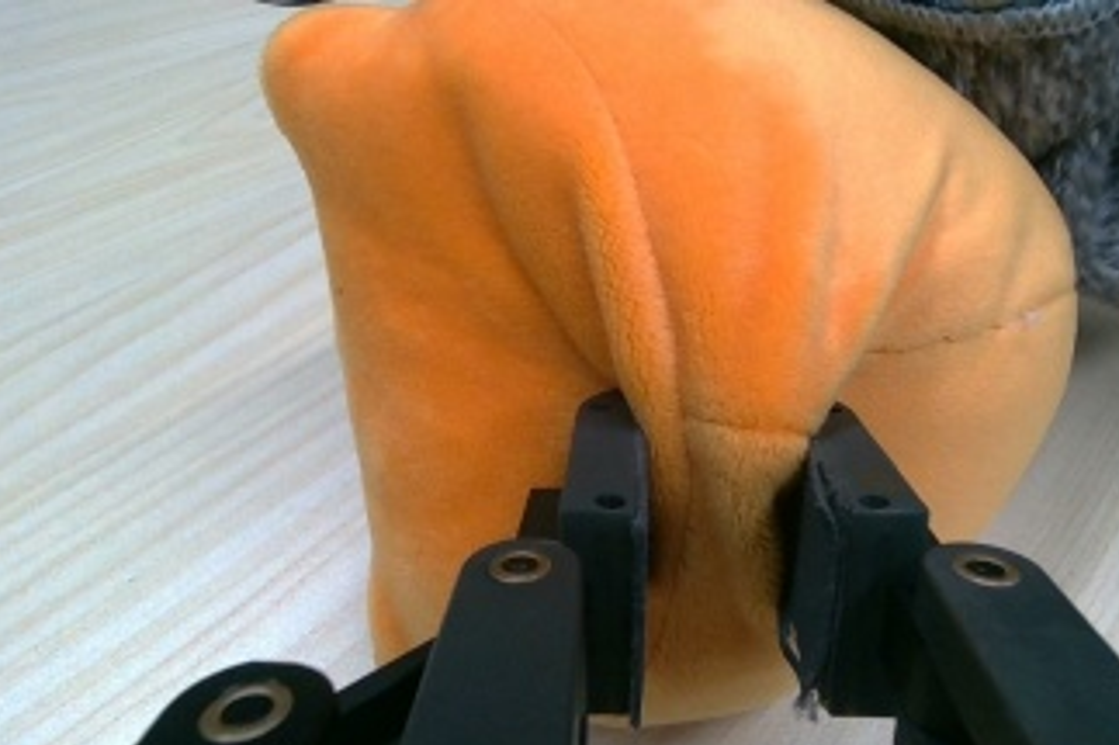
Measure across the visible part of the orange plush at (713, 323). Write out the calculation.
True size ≈ 12.1 cm
Edge pixels: (351, 395), (1069, 254)
Size in pixels = sqrt((1069 - 351)^2 + (395 - 254)^2) = 732 px
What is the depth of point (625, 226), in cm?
8.9
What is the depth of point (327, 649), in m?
0.15
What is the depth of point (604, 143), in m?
0.10
